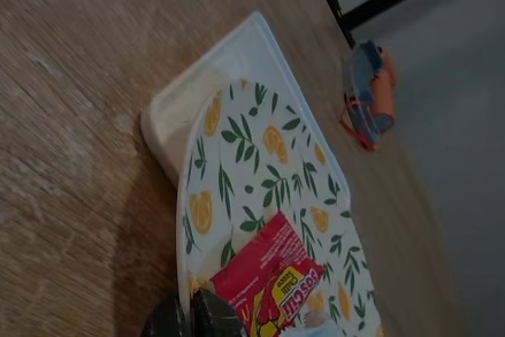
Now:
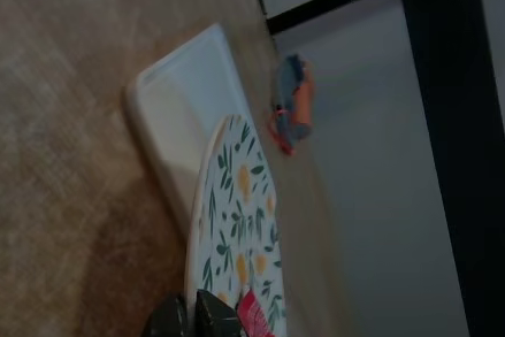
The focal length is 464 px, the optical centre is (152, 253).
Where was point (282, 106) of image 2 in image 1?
[356, 97]
